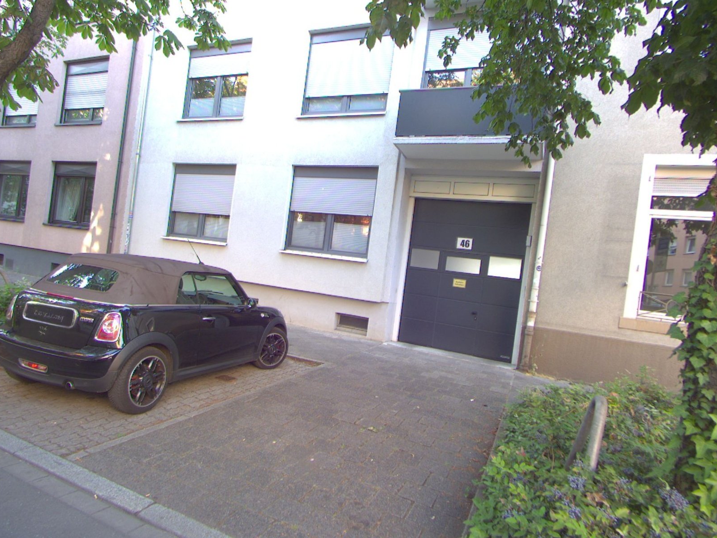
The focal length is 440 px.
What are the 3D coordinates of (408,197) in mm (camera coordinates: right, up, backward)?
(1052, 1461, -9513)

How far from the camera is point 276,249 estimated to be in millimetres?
10121

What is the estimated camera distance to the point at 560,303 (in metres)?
7.91

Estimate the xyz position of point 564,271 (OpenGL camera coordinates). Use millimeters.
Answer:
(3619, -57, -7915)

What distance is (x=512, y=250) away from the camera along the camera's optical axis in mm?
8872

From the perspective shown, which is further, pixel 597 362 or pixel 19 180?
pixel 19 180

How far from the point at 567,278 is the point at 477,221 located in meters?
2.09

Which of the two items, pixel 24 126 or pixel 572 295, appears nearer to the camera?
pixel 572 295

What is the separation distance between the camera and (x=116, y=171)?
1234 cm

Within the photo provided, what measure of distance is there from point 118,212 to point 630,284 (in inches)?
486

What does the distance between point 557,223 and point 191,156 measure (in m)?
8.74

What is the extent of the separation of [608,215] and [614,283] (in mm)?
1119

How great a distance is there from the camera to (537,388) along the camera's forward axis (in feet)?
22.6

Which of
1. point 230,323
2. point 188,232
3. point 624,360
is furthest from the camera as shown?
point 188,232

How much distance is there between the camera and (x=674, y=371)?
7.15 meters

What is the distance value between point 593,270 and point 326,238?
17.1ft

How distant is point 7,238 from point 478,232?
14917 millimetres

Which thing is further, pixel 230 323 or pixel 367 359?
pixel 367 359

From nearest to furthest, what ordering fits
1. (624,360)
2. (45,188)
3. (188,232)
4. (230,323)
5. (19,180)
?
(230,323), (624,360), (188,232), (45,188), (19,180)

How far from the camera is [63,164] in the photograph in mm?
13441

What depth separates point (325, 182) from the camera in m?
9.86

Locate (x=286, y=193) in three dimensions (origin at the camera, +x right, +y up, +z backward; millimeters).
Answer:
(-1662, 1655, -10096)

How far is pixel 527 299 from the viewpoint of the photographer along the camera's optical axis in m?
8.10
